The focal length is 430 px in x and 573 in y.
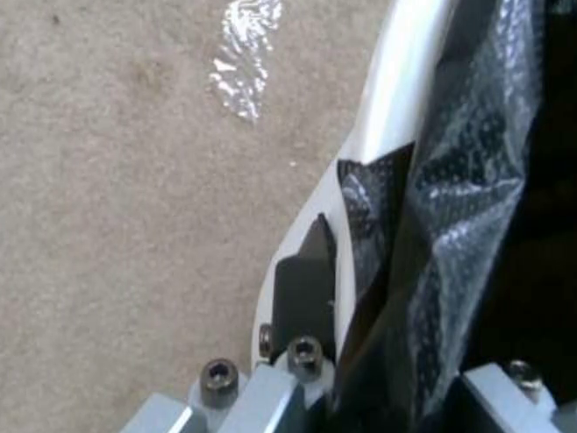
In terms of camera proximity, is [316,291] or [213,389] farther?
[316,291]

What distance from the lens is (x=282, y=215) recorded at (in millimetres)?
387

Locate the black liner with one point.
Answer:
[440, 223]

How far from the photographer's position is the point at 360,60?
0.443m

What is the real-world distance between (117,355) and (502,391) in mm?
302

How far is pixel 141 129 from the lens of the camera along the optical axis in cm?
36.3

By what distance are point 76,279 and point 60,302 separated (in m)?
0.017

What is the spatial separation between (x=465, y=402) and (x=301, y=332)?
41 mm

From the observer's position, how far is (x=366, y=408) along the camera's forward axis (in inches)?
3.37

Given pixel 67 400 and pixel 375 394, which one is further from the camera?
pixel 67 400

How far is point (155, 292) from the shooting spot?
0.342 metres

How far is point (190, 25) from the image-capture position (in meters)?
0.394

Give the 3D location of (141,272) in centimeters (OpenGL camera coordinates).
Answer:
(-11.7, -3.4, -34.2)

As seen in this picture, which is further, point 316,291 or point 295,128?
point 295,128

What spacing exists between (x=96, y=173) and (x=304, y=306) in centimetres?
28.5

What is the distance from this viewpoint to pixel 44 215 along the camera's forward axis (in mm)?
328

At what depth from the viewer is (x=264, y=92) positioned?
15.89 inches

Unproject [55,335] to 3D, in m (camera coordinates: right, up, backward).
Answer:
(-0.172, -0.066, -0.314)
